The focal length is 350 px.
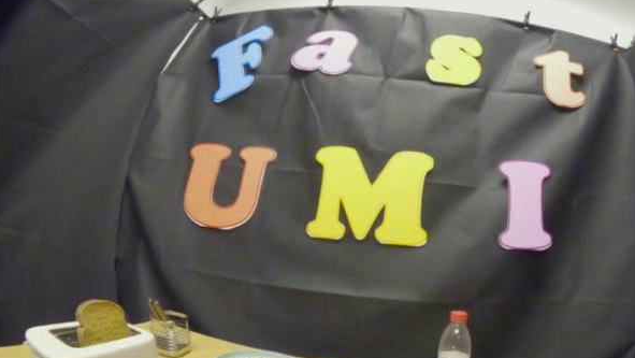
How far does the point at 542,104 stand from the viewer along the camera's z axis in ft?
3.153

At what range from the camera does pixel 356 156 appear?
1.085 meters

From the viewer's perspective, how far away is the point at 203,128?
4.084 feet

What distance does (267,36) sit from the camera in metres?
1.326

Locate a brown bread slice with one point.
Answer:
[101, 320]

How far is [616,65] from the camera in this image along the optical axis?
894 millimetres

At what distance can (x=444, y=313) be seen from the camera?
2.825 feet

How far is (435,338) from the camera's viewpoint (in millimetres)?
844

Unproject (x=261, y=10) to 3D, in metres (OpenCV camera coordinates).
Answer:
(-0.355, -0.865, 1.399)

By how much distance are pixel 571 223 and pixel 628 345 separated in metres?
0.515

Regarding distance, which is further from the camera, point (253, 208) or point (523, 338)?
point (253, 208)

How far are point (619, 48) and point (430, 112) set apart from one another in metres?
0.883

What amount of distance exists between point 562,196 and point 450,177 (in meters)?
0.359

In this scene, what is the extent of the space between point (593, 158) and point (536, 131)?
0.221 meters

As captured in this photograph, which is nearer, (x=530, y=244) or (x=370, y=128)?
(x=530, y=244)

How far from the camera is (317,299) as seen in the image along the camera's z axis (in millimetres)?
965

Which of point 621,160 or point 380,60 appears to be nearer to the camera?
point 621,160

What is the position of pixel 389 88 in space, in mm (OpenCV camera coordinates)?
(222, -354, 1136)
